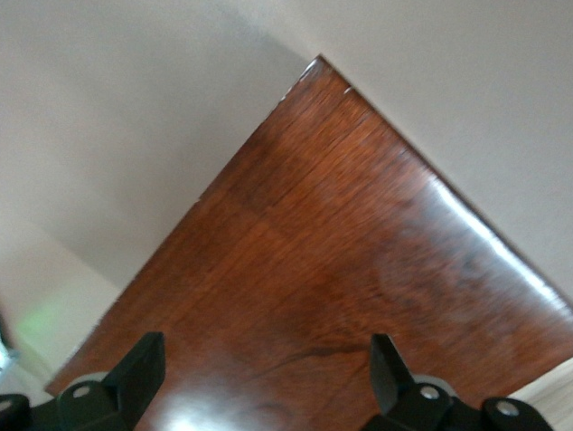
Which one is deeper in the image, the spot at pixel column 557, row 90 or the spot at pixel column 154, row 296?
The spot at pixel column 557, row 90
Where along the depth axis is the spot at pixel column 448, row 320, counting from the camera? Round it.
23 centimeters
Need depth of the spot at pixel column 396, row 21 from the camera. Round it.
36 centimeters
Is the spot at pixel column 457, row 109 less than 20 centimeters out from the lens?
No
Need depth of the spot at pixel column 54, row 340 from the camera. Round it.
56 centimeters
How far is the spot at pixel column 300, row 33 from where the picture was taken? Round it.
38 centimeters
